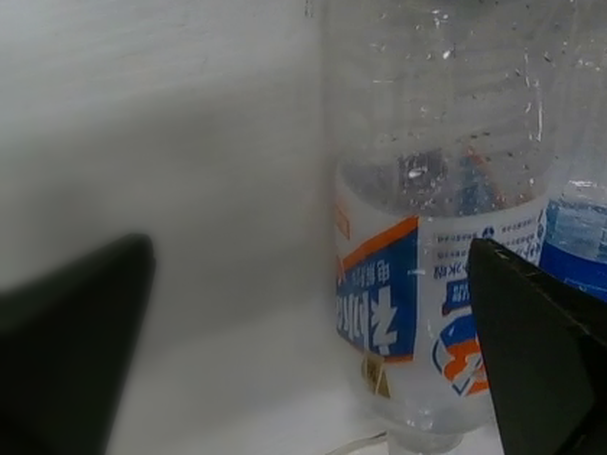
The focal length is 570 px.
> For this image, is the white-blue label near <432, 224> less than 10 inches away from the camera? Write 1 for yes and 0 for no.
1
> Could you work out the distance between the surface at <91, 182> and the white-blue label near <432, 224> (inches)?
4.4 inches
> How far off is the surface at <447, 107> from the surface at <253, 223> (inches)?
3.4 inches
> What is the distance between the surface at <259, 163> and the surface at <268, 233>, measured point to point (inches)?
1.1 inches
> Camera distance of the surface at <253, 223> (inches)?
8.4 inches
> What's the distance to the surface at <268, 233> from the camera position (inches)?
8.5 inches
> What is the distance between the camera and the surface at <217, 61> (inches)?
7.2 inches
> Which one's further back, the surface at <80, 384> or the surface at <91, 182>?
the surface at <91, 182>
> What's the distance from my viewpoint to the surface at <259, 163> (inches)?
8.0 inches
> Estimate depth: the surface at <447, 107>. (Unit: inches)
8.5 inches
